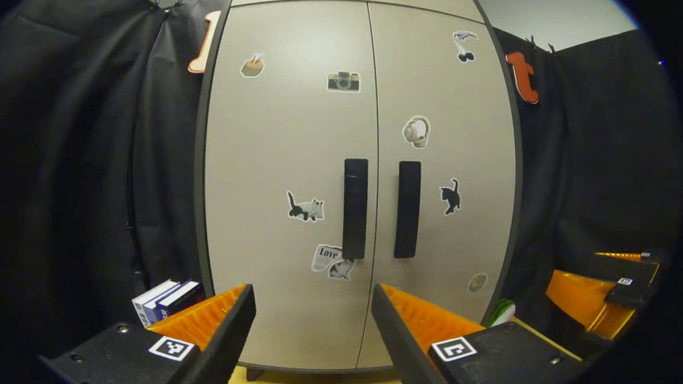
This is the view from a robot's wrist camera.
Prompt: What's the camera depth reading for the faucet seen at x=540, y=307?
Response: No faucet visible.

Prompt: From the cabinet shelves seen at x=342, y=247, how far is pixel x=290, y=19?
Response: Can't see any cabinet shelves.

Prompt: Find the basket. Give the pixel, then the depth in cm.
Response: No basket in view.

